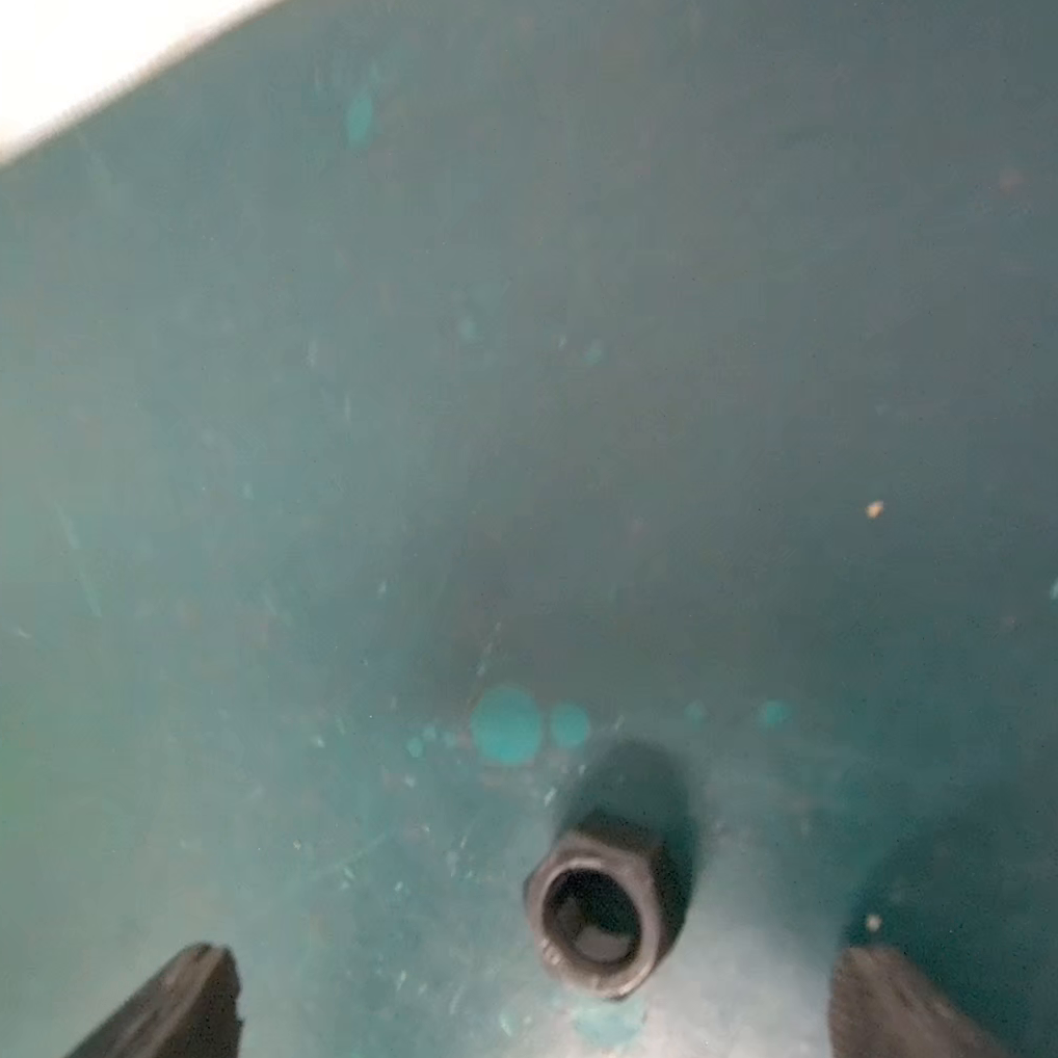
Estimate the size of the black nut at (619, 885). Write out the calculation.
Actual size: about 2.6 cm
Endpoints: (553, 975), (657, 836)
Size in pixels = sqrt((657 - 553)^2 + (975 - 836)^2) = 174 px
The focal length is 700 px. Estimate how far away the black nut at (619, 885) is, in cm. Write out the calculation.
Depth = focal length * actual size / size in pixels = 700 * 2.6 / 174 = 10.5 cm
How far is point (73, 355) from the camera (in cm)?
16.9
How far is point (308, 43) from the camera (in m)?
0.142
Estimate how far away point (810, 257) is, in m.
0.103
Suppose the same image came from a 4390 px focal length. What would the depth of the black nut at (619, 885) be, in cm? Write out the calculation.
Depth = focal length * actual size / size in pixels = 4390 * 2.6 / 174 = 65.6 cm
